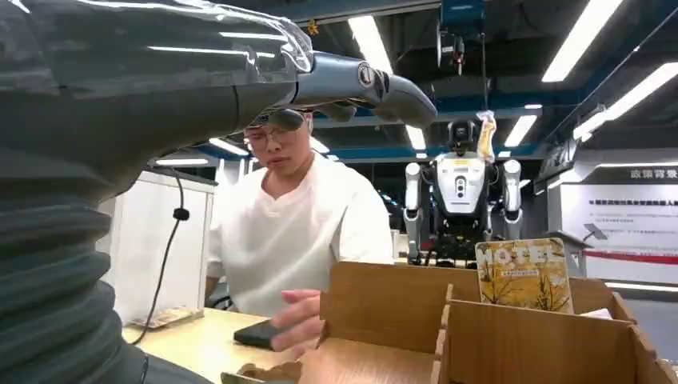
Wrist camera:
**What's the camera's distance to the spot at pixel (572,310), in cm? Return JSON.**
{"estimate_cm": 19.6}

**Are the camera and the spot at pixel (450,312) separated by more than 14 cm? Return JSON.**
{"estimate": true}

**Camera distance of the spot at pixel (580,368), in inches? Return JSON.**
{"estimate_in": 6.9}

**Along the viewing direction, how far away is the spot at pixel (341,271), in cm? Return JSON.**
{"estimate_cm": 25.9}

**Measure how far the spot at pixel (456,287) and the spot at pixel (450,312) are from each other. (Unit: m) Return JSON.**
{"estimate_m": 0.029}

